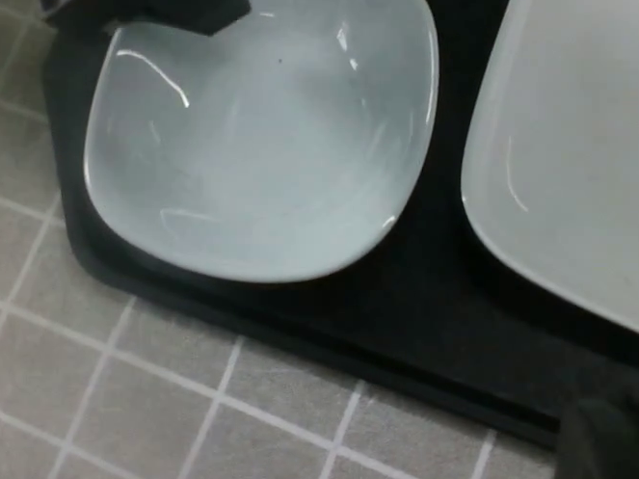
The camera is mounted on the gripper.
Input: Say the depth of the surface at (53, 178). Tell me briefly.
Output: The surface at (53, 178) has a depth from the camera of 35.8 cm.
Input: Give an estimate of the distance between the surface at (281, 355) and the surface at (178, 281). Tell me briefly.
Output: distance from the surface at (281, 355) to the surface at (178, 281) is roughly 4.9 cm
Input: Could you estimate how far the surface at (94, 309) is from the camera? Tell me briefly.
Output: The distance between the lens and the surface at (94, 309) is 34.0 cm.
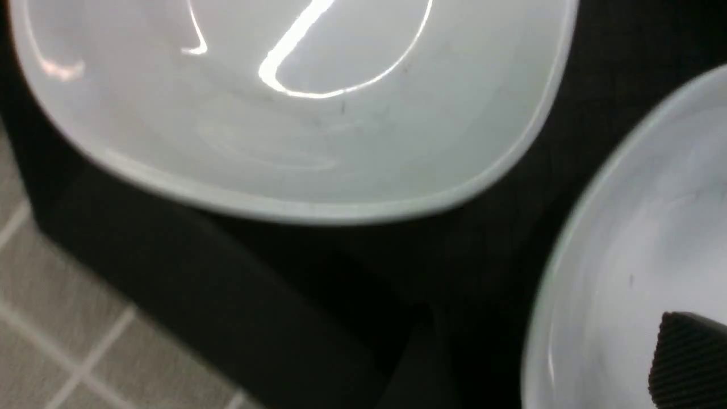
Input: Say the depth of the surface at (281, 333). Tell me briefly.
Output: The surface at (281, 333) has a depth from the camera of 11.7 cm.
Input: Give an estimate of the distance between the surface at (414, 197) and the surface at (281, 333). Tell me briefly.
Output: distance from the surface at (414, 197) to the surface at (281, 333) is roughly 4.3 cm
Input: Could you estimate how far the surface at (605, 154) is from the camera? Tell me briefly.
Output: The distance between the lens and the surface at (605, 154) is 15.0 cm.
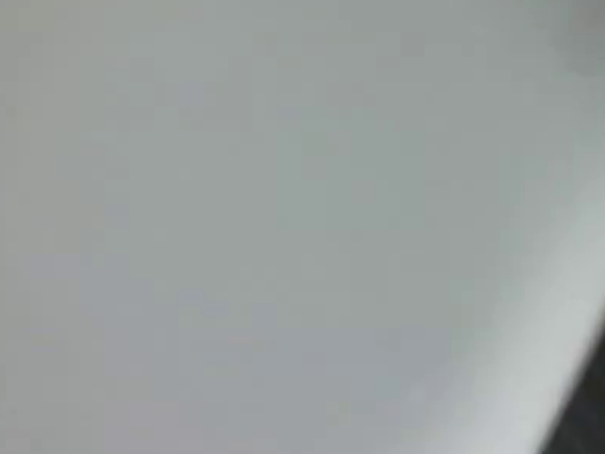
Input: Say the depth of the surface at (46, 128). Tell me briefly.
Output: The surface at (46, 128) has a depth from the camera of 34.0 cm.
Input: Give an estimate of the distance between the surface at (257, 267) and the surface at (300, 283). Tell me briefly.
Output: distance from the surface at (257, 267) to the surface at (300, 283) is roughly 1.2 cm
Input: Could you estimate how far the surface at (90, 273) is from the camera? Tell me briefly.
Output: The distance between the lens and the surface at (90, 273) is 35.4 cm.
